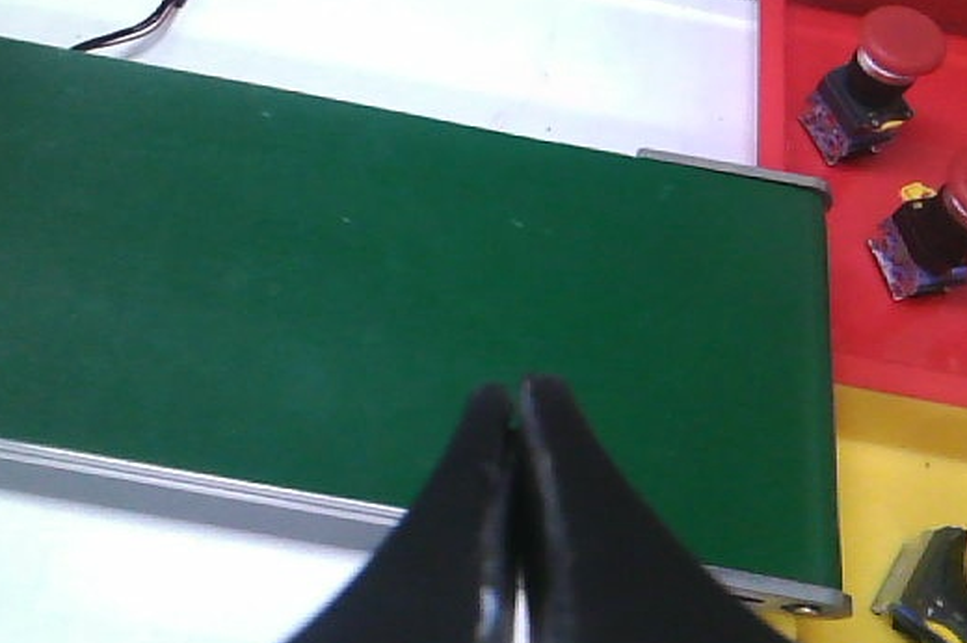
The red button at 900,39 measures 3.5 cm across.
